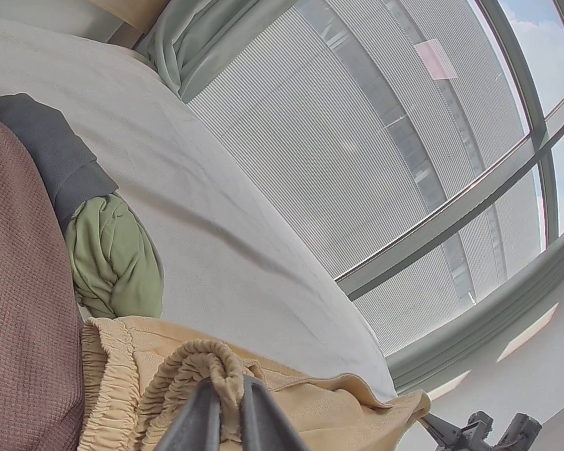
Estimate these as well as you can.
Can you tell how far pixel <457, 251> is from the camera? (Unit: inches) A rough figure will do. 57 inches
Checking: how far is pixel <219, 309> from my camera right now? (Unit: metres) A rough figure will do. 0.32 metres
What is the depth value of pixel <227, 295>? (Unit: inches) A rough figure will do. 14 inches
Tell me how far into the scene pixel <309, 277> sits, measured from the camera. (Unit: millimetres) 883 millimetres
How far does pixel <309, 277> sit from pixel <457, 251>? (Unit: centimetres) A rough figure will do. 113 centimetres
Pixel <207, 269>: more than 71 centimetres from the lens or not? no
